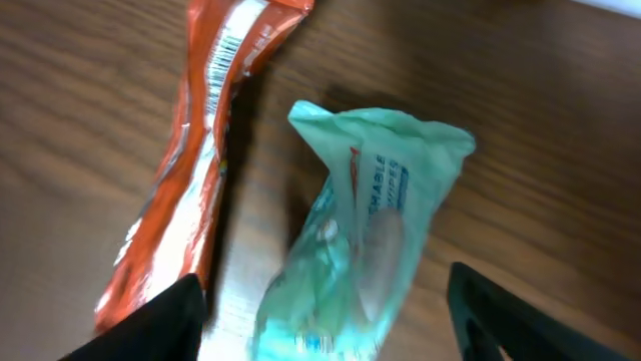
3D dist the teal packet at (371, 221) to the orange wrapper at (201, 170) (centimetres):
6.9
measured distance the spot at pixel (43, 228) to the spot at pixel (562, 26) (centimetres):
27.8
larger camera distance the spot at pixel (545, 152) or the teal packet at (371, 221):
spot at pixel (545, 152)
